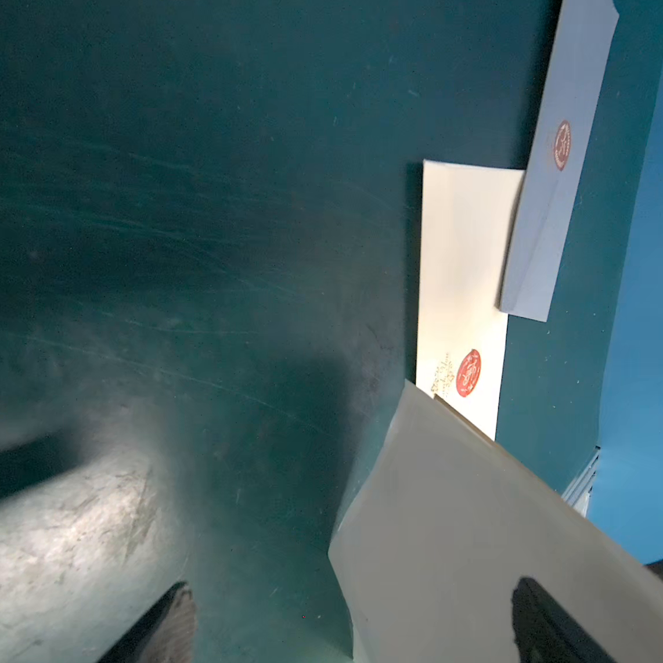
My fingers reach the paper at column 467, row 194 once I move 6 cm to the right, 7 cm up and 16 cm forward.
The z-distance from the camera to the red seal at column 471, row 366 is 26 cm.
In this image, the red seal at column 471, row 366 sits on the gripper's right.
